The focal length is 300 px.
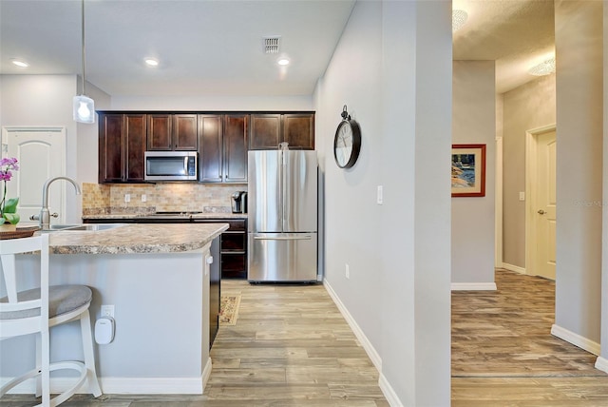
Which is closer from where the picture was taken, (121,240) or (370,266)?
(121,240)

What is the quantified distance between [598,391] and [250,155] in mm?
3703

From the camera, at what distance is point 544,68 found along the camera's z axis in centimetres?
368

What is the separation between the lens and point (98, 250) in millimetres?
1445

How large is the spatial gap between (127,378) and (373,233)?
1.72 m

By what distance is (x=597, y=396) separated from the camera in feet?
5.64

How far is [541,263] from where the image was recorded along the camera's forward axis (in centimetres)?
429

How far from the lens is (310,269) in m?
3.95

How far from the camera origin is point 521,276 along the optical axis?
4359 millimetres

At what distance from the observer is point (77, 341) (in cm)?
174

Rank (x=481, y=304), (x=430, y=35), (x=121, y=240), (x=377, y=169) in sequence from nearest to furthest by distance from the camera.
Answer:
(x=430, y=35) → (x=121, y=240) → (x=377, y=169) → (x=481, y=304)

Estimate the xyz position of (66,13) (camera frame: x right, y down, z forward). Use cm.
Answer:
(-208, -166, 263)

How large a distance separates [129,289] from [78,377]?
2.03ft

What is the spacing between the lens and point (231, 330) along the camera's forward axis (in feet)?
8.38

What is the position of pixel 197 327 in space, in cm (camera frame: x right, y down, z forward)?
(-62, 72, 173)

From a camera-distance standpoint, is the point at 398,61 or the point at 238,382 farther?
the point at 238,382

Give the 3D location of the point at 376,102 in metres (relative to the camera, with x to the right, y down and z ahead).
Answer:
(0.48, -0.67, 1.99)

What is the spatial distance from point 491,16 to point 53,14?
395 cm

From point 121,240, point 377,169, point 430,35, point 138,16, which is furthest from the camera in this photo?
point 138,16

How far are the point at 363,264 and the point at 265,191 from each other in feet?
6.49

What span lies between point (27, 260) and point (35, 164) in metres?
2.99

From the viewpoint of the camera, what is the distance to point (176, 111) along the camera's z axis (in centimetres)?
450

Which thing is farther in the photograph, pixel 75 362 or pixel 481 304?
pixel 481 304
